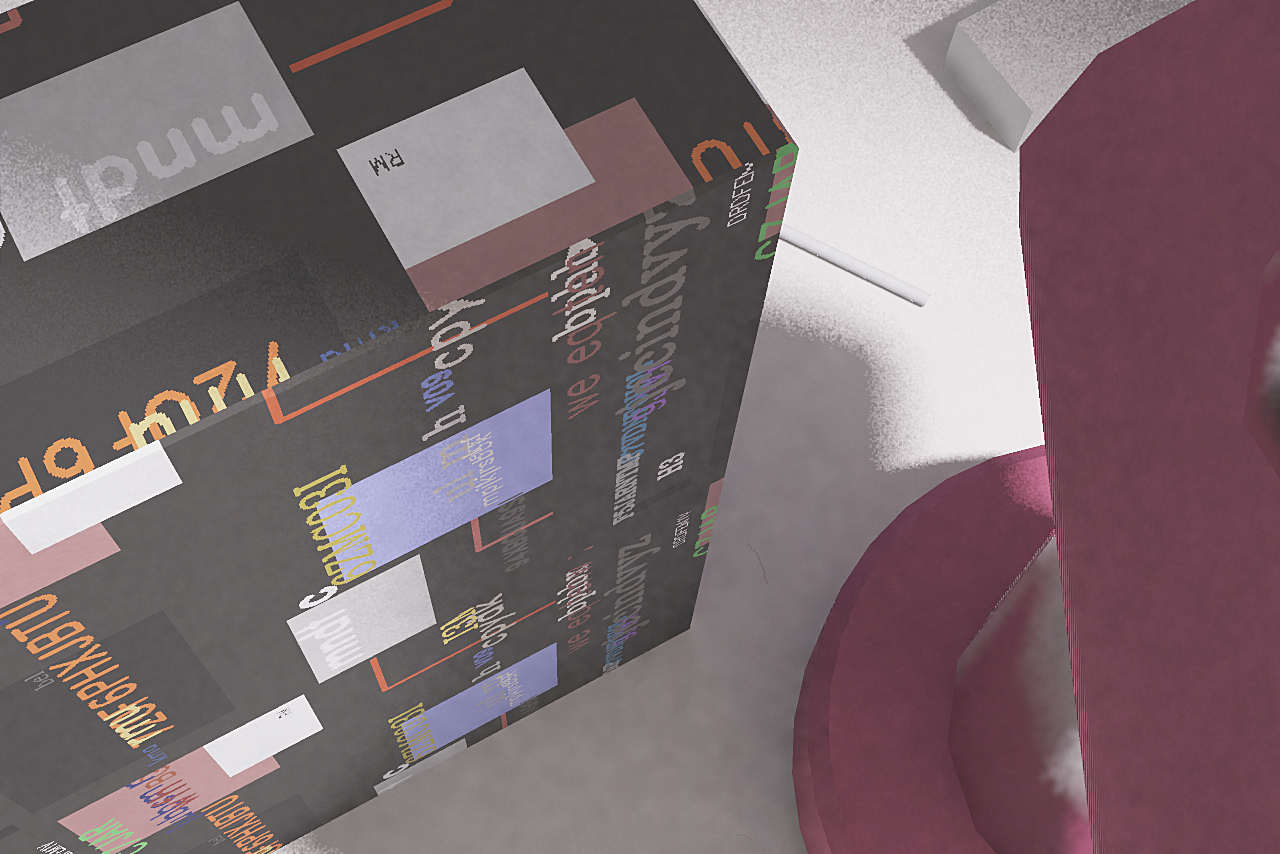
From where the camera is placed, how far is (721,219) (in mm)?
218

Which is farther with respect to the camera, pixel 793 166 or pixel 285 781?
pixel 285 781

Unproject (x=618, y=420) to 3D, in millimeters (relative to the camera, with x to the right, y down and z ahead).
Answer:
(-3, -1, 260)

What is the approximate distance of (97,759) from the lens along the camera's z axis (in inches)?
10.61

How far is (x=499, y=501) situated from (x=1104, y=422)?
0.092m

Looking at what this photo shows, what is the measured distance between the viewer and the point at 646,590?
354 mm

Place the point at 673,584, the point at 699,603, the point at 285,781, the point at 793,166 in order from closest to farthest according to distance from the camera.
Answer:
the point at 793,166 < the point at 285,781 < the point at 673,584 < the point at 699,603

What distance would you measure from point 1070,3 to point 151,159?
12.40 inches

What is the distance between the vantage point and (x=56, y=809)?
0.280 metres

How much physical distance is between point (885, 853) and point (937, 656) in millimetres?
44

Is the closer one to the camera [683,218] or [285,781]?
[683,218]

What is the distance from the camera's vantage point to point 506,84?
21.3 cm

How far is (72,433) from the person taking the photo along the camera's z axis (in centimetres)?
19.2

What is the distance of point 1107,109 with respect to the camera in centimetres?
23.0

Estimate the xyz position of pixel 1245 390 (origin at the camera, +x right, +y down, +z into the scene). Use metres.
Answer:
(0.072, -0.004, 0.203)

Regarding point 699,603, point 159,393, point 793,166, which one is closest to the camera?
point 159,393

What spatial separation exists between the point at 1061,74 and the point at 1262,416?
0.882 feet

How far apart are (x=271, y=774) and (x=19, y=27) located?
0.163m

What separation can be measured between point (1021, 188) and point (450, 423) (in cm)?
9.6

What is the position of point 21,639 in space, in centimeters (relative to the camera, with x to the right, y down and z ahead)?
(-7.8, 2.7, 21.7)

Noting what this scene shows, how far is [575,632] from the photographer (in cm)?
35.3

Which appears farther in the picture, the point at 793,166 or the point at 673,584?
the point at 673,584

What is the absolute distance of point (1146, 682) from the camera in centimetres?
20.9
